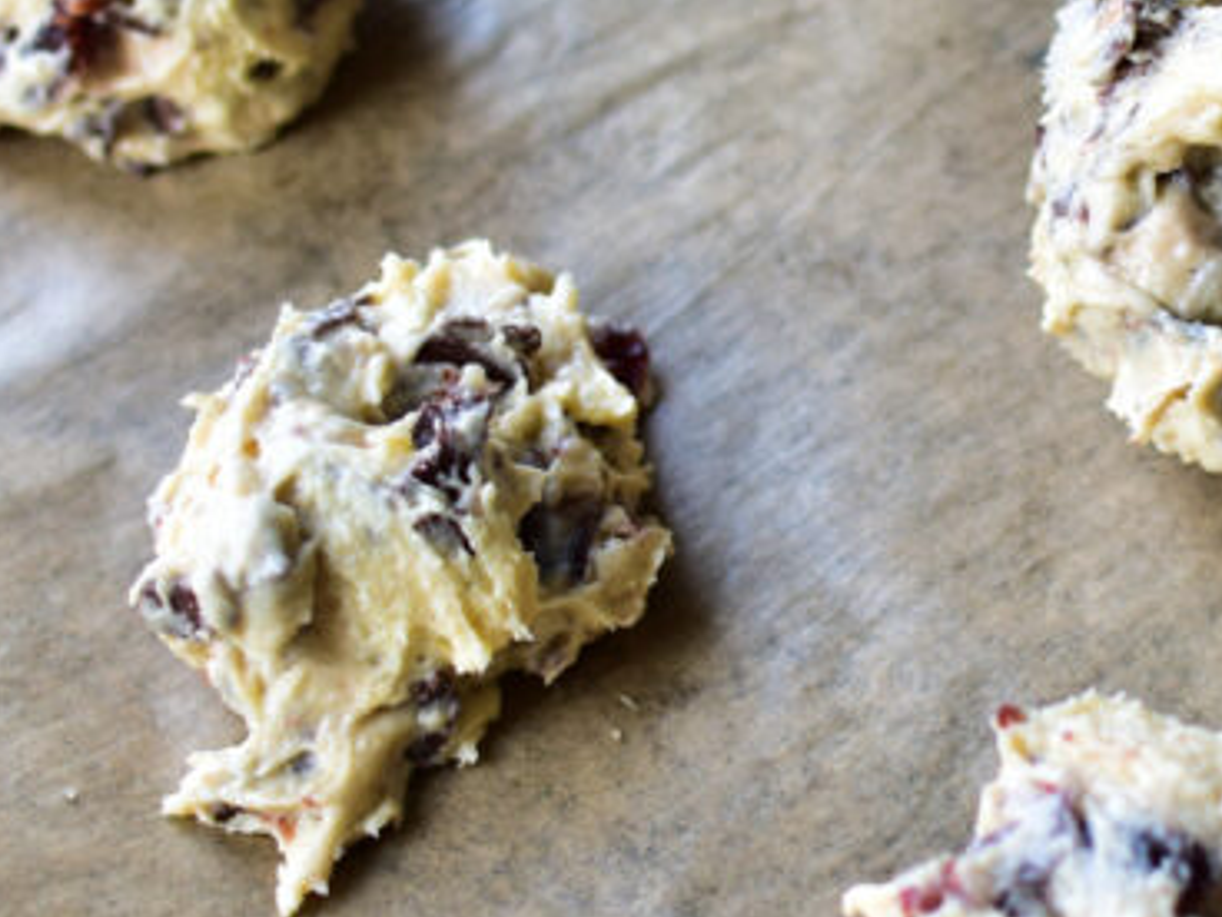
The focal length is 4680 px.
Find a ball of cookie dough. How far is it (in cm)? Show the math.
Location: (400, 536)
Edges: (224, 822), (556, 277)
Size in the image = √((556 − 224)² + (822 − 277)²) = 638 px
Actual size ≈ 4.8 cm
Depth = focal length × actual size ÷ size in the image = 4680 × 4.8 ÷ 638 = 35.2 cm
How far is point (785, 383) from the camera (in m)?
0.375
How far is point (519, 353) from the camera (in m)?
0.364
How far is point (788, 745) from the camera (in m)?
0.354
